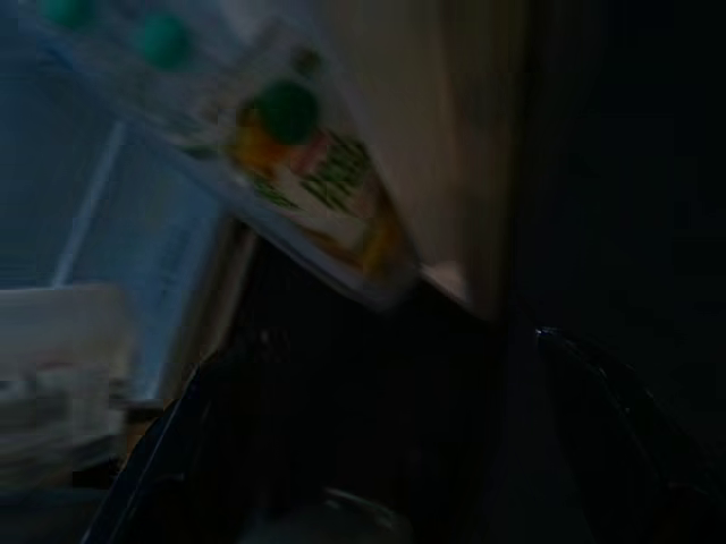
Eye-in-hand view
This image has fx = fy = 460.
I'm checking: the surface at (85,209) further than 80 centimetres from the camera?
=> nope
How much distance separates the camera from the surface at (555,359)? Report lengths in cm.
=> I'd estimate 10.0 centimetres.
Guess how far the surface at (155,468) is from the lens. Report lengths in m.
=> Around 0.067 metres.
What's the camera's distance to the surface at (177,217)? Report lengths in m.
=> I'd say 0.649 metres.
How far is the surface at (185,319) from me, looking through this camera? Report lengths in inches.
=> 26.7 inches, roughly.
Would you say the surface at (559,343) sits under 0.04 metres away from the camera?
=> nope
